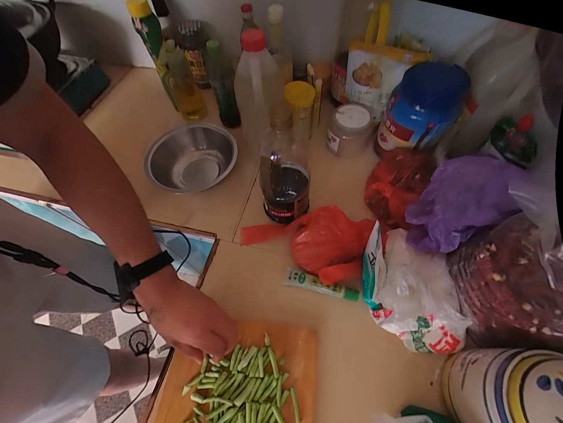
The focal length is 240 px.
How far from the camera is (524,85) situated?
0.443 meters

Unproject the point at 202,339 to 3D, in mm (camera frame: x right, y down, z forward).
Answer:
(-111, 179, 337)

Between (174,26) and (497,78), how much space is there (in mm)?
801

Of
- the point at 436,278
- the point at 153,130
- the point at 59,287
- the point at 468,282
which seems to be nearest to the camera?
the point at 468,282

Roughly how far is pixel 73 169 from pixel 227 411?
1.330 ft

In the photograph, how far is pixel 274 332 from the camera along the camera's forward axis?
0.424m

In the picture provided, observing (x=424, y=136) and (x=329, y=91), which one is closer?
(x=424, y=136)

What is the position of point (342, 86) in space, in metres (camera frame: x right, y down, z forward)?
(0.162, -0.334, 0.644)

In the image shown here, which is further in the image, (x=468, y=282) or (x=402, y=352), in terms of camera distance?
(x=402, y=352)

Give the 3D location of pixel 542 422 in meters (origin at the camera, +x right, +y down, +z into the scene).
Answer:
(0.264, 0.213, 0.244)

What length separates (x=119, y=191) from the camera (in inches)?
13.67

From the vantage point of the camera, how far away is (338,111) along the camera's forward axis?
1.888ft

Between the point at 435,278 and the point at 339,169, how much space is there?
1.212 feet

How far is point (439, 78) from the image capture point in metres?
0.462

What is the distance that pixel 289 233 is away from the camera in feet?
1.626

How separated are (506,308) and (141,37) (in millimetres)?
974

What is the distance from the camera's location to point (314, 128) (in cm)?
61.4

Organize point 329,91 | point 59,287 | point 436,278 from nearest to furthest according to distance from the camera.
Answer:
point 436,278 → point 59,287 → point 329,91

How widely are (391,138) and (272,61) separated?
312mm

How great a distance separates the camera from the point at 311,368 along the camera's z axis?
395 millimetres

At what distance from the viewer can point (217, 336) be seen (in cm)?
35.5

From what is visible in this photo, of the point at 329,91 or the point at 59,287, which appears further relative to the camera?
the point at 329,91

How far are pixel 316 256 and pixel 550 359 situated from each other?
1.048ft
